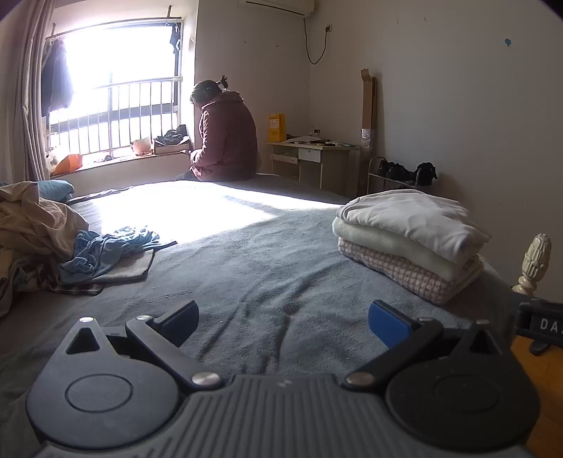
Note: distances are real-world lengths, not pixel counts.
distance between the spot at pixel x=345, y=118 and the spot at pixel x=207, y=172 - 1.5 m
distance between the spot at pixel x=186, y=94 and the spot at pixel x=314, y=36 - 1.5 m
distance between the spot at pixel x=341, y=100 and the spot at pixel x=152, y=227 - 2.1 m
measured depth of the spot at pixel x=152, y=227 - 0.8 m
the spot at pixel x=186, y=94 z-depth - 2.3 m
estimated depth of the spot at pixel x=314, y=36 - 2.2 m
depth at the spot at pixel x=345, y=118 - 2.2 m
